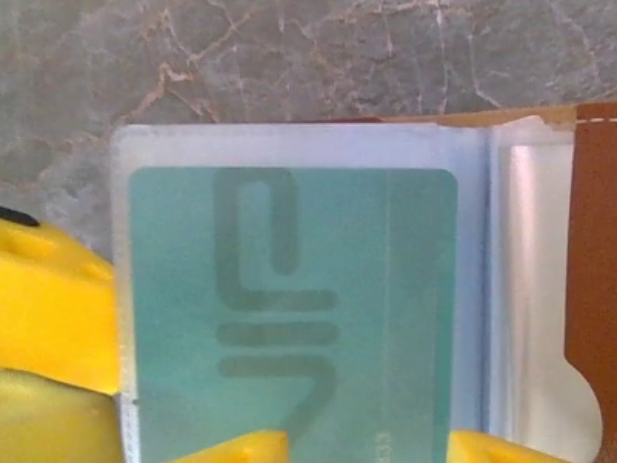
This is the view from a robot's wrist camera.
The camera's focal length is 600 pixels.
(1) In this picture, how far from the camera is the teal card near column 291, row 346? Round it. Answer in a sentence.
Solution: From where the picture was taken, the teal card near column 291, row 346 is about 10 centimetres away.
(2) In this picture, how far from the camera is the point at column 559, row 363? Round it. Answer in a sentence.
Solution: From where the picture was taken, the point at column 559, row 363 is about 10 centimetres away.
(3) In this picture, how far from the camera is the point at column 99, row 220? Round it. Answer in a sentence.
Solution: From where the picture was taken, the point at column 99, row 220 is about 20 centimetres away.
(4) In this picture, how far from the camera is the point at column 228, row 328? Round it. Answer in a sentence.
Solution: From where the picture was taken, the point at column 228, row 328 is about 10 centimetres away.
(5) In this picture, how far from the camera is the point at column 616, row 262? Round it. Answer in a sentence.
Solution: From where the picture was taken, the point at column 616, row 262 is about 9 centimetres away.
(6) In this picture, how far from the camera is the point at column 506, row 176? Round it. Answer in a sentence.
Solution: From where the picture was taken, the point at column 506, row 176 is about 10 centimetres away.
